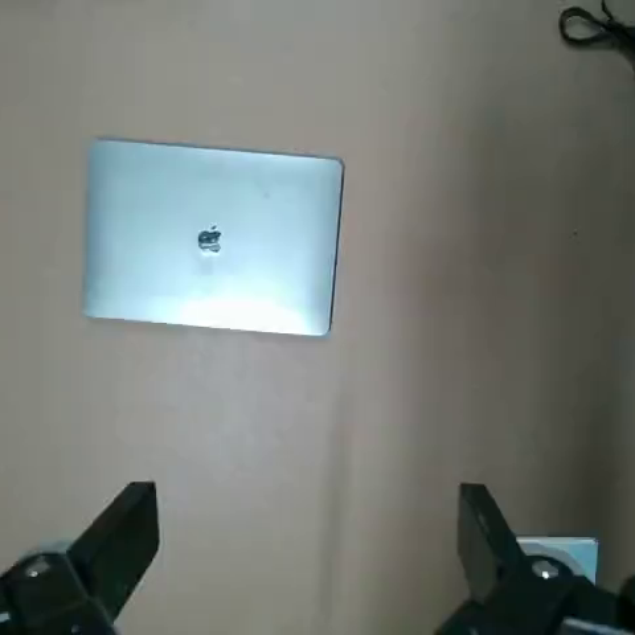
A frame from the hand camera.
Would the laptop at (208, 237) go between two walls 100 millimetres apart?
no
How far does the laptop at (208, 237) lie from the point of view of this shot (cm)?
about 62 centimetres
